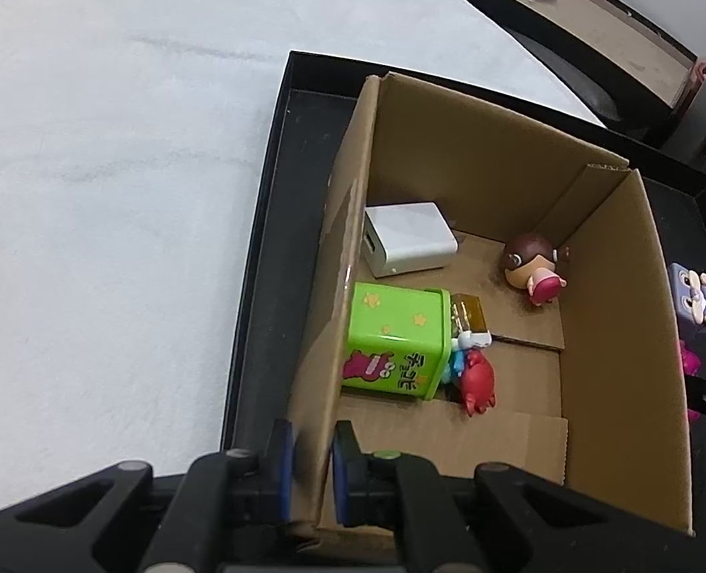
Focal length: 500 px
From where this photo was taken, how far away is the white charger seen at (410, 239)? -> 25.5cm
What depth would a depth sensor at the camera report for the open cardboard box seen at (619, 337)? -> 21.8cm
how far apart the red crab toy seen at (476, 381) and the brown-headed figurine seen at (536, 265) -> 8.0cm
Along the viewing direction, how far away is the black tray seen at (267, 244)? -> 26.9cm
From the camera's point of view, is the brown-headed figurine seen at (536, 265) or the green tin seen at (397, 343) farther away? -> the brown-headed figurine
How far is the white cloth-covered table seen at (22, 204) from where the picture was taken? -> 25.2cm
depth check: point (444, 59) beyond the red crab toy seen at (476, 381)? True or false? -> true
